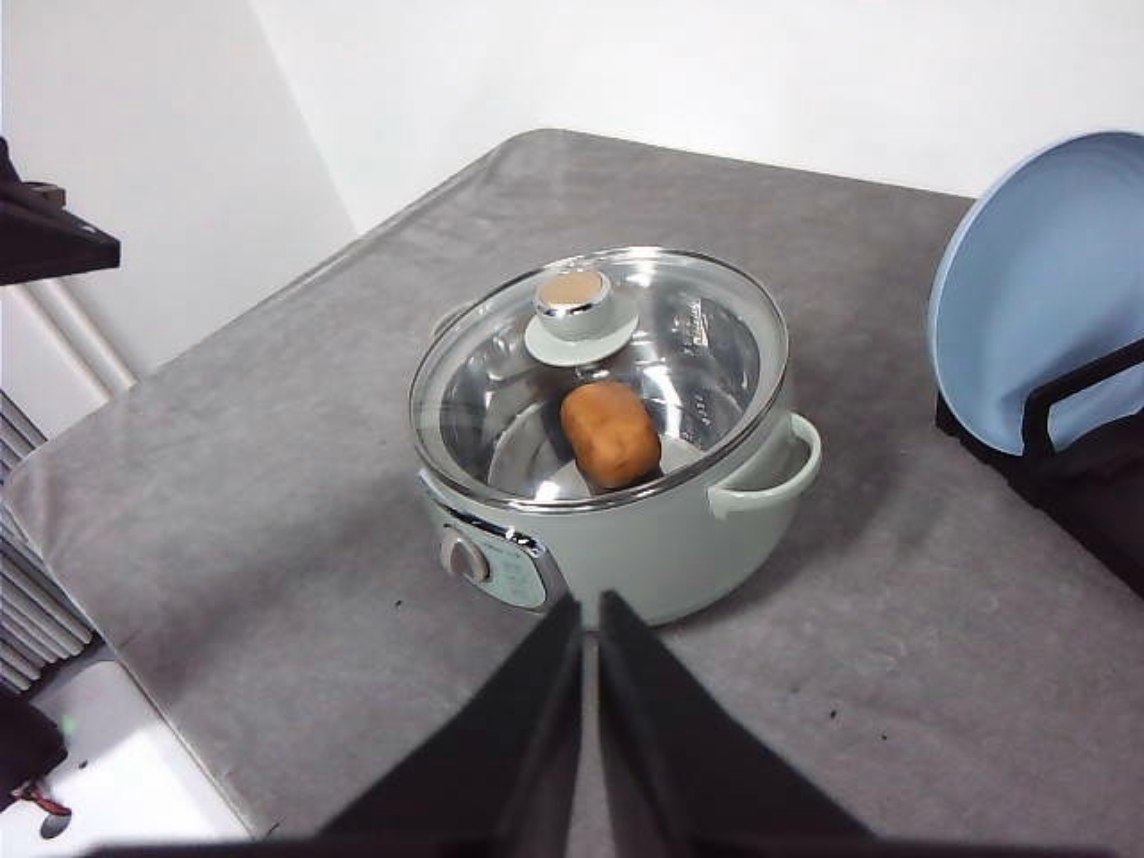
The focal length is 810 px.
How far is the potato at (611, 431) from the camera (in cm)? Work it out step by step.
Actual span ≈ 5.3 cm
Endpoints: (575, 450), (647, 414)
Apparent span = √((647 − 575)² + (450 − 414)²) = 80 px
Depth = focal length × actual span / apparent span = 810 × 5.3 / 80 = 53.7 cm
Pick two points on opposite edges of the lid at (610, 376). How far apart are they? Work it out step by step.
Actual span ≈ 23.7 cm
Endpoints: (411, 421), (784, 338)
Apparent span = √((784 − 411)² + (421 − 338)²) = 382 px
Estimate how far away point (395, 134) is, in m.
1.373
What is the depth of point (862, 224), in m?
0.784
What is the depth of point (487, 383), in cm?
57.1
